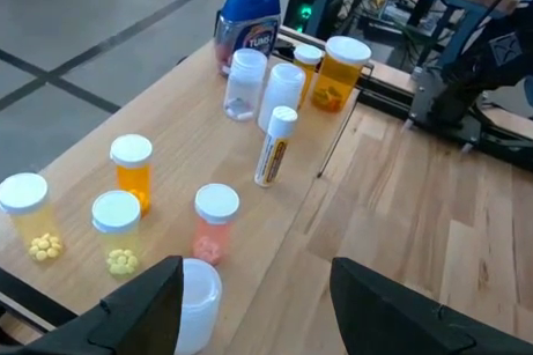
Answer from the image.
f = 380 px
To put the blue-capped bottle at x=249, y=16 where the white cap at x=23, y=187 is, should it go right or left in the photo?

Left.

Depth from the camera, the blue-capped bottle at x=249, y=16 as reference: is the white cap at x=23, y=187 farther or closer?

Closer.

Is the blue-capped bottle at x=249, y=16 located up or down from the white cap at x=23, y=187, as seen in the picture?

Up.

